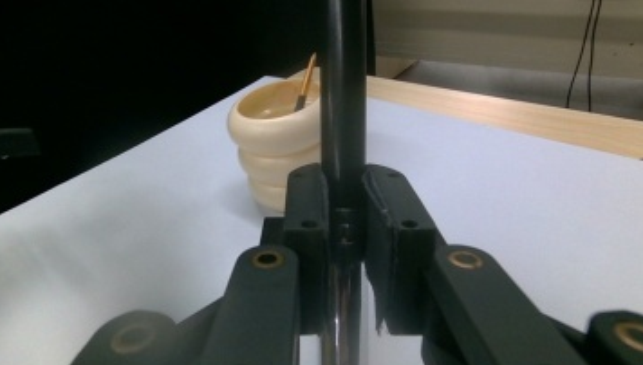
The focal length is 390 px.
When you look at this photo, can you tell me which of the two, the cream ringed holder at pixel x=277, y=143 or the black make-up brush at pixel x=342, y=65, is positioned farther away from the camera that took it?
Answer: cream ringed holder
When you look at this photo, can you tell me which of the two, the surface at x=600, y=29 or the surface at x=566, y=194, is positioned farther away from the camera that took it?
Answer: surface at x=600, y=29
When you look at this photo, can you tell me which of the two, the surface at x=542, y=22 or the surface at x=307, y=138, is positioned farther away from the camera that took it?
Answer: surface at x=542, y=22
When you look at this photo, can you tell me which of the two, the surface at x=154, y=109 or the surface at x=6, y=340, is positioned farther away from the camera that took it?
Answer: surface at x=154, y=109
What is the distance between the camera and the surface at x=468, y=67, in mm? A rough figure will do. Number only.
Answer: 1559
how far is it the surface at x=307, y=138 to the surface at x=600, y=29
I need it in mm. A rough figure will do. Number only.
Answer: 1306
